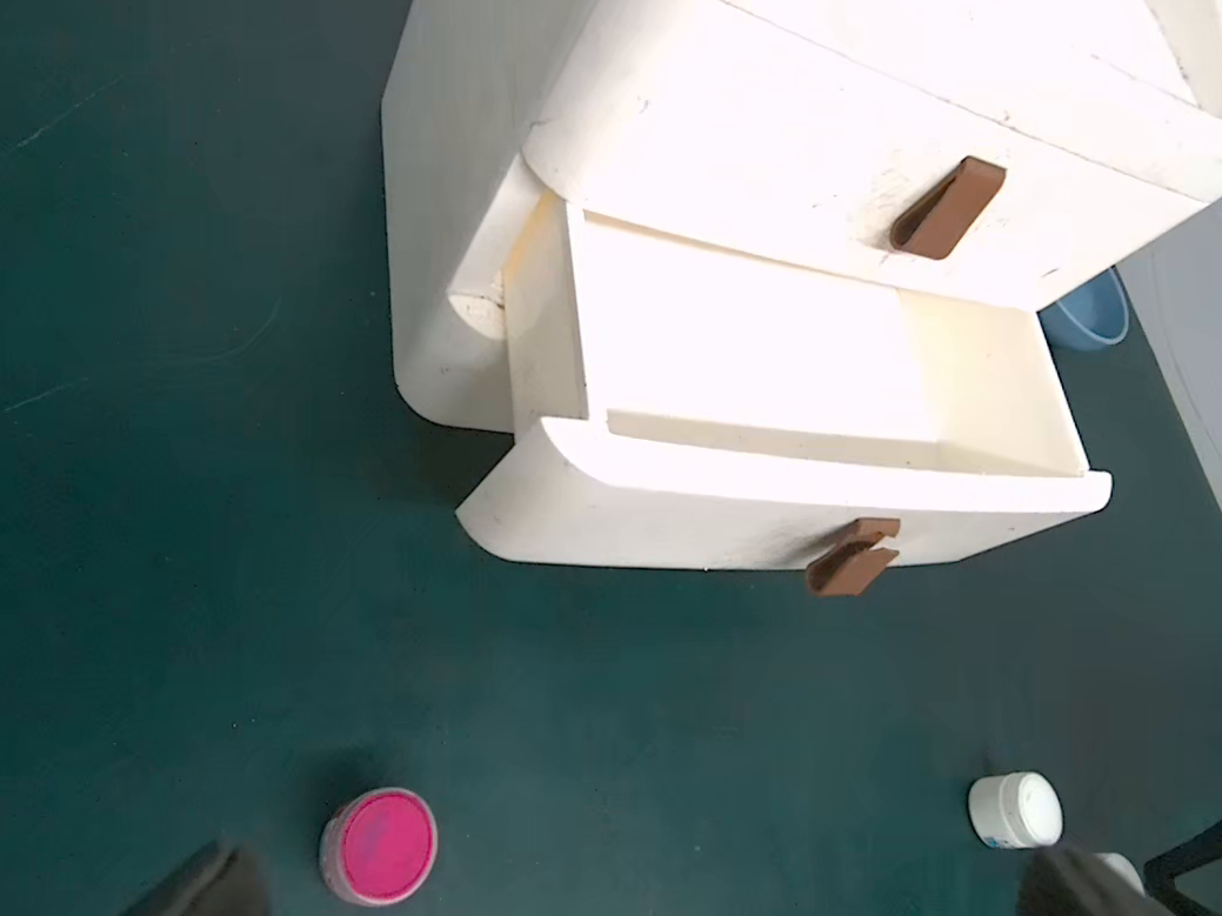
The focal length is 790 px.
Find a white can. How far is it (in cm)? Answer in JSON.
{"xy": [1014, 802], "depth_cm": 40.8}
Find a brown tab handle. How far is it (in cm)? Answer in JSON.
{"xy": [928, 228], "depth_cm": 26.3}
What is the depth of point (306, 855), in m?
0.274
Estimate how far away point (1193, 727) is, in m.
0.551
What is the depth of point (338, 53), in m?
0.406
